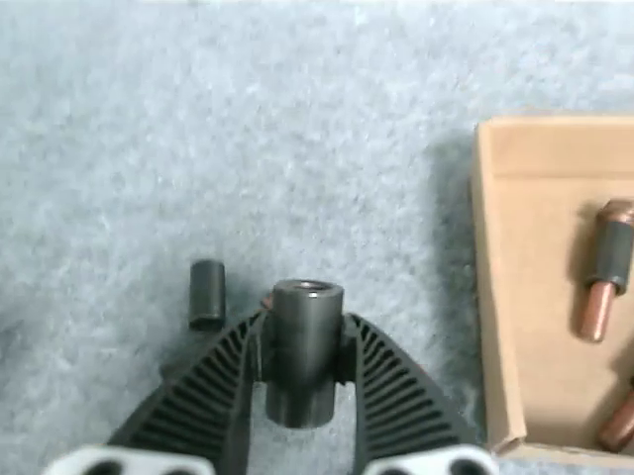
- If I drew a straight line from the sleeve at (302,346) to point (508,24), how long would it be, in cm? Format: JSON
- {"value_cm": 32.2}
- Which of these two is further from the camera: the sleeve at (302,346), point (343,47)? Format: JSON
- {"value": "point (343,47)"}
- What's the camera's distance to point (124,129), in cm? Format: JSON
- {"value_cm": 31.9}
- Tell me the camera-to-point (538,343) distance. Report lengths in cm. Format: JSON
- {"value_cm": 20.5}
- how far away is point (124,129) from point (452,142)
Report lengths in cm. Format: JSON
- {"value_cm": 22.6}
